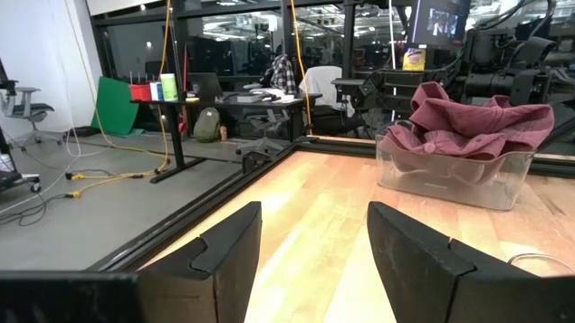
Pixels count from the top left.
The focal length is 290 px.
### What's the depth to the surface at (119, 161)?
Depth: 367.6 cm.

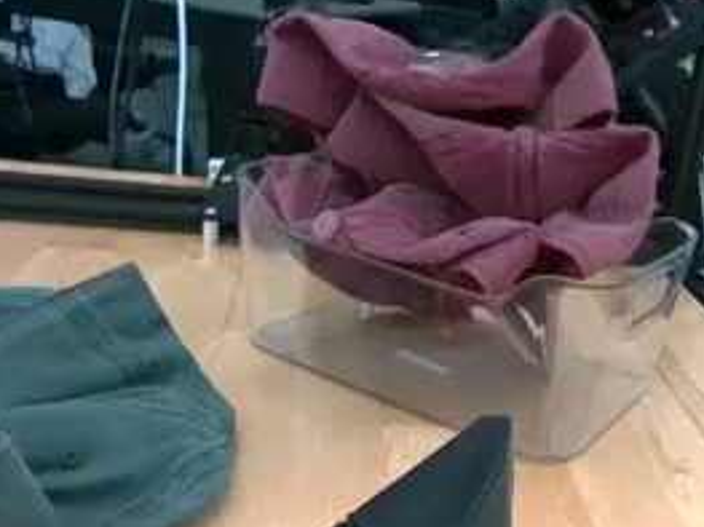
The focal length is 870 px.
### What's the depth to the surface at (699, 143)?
Depth: 74.2 cm.

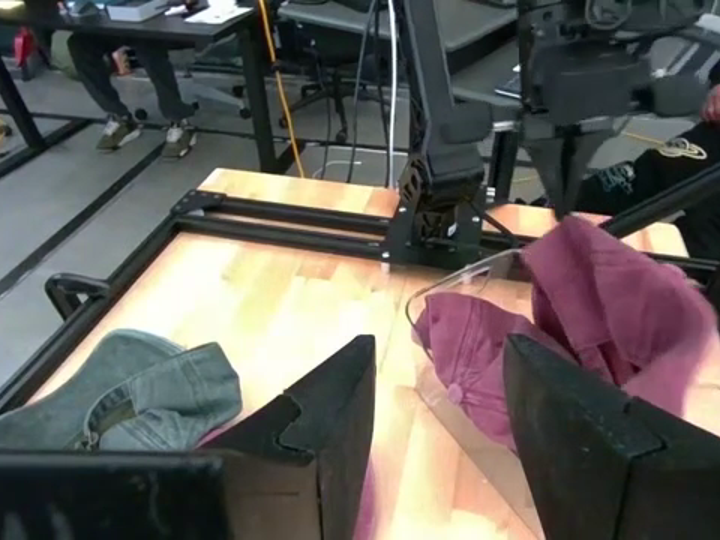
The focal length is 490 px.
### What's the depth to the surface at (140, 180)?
Depth: 268.5 cm.

